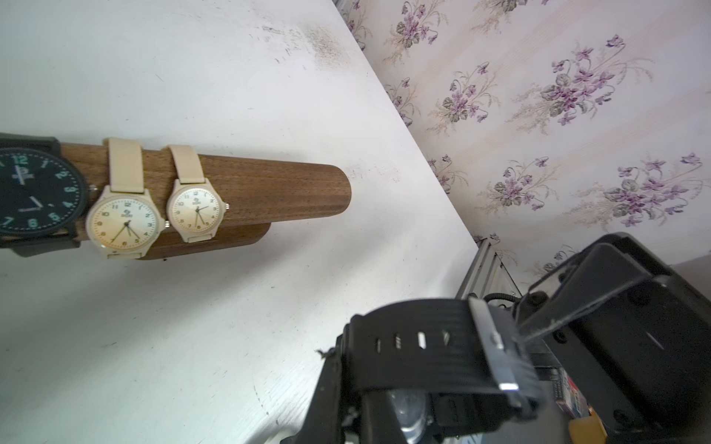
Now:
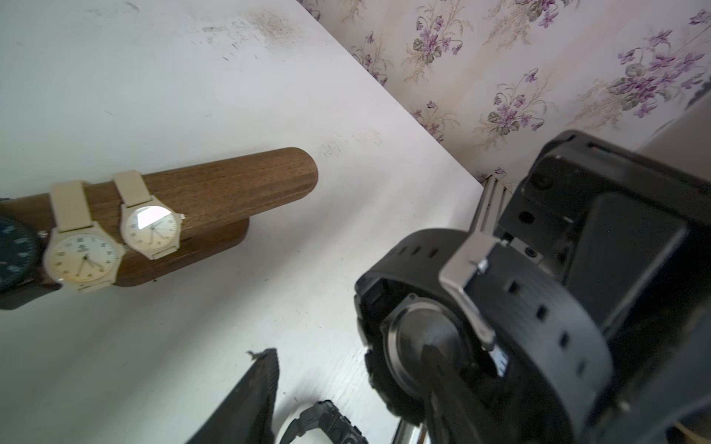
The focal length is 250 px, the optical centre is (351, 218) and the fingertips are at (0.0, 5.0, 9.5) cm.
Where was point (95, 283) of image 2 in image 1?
[127, 253]
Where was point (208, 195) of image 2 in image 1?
[252, 191]
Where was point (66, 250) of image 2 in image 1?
[111, 211]
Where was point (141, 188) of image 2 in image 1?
[197, 167]
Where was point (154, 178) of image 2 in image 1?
[208, 160]
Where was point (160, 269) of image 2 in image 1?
[175, 249]
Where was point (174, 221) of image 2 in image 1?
[219, 209]
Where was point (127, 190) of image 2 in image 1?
[183, 166]
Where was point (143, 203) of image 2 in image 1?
[196, 183]
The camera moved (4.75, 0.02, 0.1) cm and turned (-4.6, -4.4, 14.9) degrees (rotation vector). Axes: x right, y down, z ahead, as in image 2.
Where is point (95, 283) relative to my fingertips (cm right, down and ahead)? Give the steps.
Same point in image 1: (127, 253)
Lens distortion: small
Corrected for the turn = (127, 253) rotated by (4.6, 4.4, -14.9) degrees = (175, 281)
Disparity in x = 175 - 95 = 80 px
Pixels from centre = 175 - 351 = -176 px
Depth = (focal length * move right - pixels from centre * move ahead) / disparity = (250 * 4.75 - (-176) * 0.1) / 80 = (1187.5 - (-17.6)) / 80 = 1205.1 / 80 = 15.1 cm
Right of the camera ~ -15.5 cm
Down from the camera ~ 3.7 cm
From the fingertips = (right, down, depth) - fingertips = (-15.5, 3.7, 15.1) - (0.0, 5.0, 9.5) = (-15.5, -1.3, 5.6) cm
Between the fingers? no
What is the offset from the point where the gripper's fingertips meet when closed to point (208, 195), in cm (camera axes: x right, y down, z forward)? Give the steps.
Same point in image 1: (252, 191)
Lens distortion: small
Corrected for the turn = (252, 191) rotated by (4.6, 4.4, -14.9) degrees = (267, 195)
Disparity in x = 267 - 208 = 59 px
Pixels from centre = 267 - 351 = -84 px
Depth = (focal length * move right - pixels from centre * move ahead) / disparity = (250 * 4.75 - (-84) * 0.1) / 59 = (1187.5 - (-8.4)) / 59 = 1195.9 / 59 = 20.3 cm
Right of the camera = (x - centre x) * depth / focal length = (208 - 351) * 20.3 / 250 = -11.6 cm
Down from the camera = (y - centre y) * depth / focal length = (195 - 218) * 20.3 / 250 = -1.9 cm
From the fingertips = (right, down, depth) - fingertips = (-11.6, -1.9, 20.3) - (0.0, 5.0, 9.5) = (-11.6, -6.9, 10.8) cm
Between the fingers? no
